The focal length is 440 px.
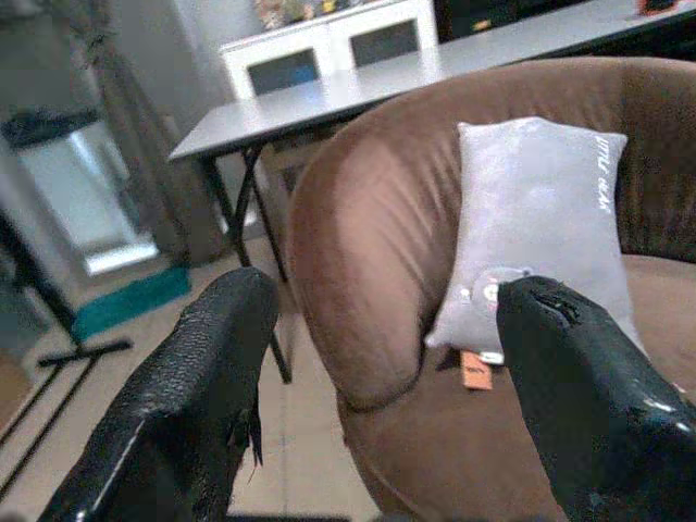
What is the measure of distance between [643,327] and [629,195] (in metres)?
0.28

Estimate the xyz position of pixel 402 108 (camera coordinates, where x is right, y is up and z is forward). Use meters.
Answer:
(0.091, 0.290, 0.829)

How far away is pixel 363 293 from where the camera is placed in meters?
0.61

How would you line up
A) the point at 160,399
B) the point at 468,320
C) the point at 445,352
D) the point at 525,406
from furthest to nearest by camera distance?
1. the point at 445,352
2. the point at 468,320
3. the point at 525,406
4. the point at 160,399

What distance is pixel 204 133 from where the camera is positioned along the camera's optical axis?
1.07 metres

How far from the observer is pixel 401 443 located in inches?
24.19

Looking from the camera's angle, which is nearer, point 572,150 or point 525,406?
point 525,406

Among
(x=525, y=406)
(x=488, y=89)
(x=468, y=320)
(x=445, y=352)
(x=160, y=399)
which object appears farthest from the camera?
(x=488, y=89)

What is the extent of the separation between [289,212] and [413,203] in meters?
0.22

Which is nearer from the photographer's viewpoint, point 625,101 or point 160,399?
point 160,399

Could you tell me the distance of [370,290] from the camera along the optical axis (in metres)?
0.62

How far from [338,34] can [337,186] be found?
3.170ft

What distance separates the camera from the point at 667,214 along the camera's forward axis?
2.578 feet

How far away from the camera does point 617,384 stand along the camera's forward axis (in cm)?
6.3

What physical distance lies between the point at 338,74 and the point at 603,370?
4.896ft

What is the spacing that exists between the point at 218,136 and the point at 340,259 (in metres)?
0.54

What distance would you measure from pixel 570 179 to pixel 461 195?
0.19m

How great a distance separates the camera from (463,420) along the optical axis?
0.60m

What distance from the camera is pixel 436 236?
79.1 centimetres

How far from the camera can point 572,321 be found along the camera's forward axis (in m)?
0.07

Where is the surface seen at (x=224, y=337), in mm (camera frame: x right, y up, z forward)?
(-21, -12, 71)

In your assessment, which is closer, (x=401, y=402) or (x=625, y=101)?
(x=401, y=402)

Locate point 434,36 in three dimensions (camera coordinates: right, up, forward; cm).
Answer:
(27.1, 76.6, 148.8)
